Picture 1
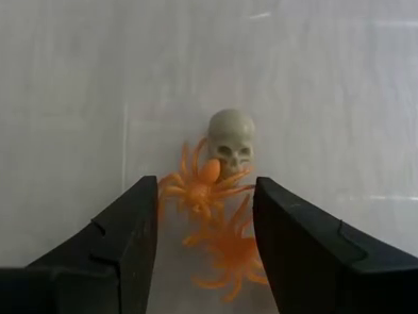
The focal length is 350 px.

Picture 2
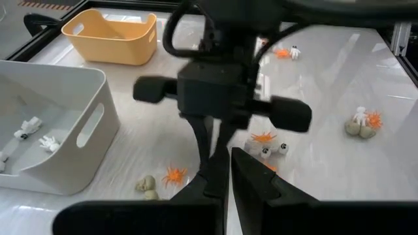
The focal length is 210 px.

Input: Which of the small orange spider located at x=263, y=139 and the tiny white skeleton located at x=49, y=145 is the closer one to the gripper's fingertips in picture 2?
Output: the small orange spider
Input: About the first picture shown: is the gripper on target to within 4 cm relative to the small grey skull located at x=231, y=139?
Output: yep
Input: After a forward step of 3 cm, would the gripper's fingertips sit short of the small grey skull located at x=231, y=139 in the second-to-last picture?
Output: nope
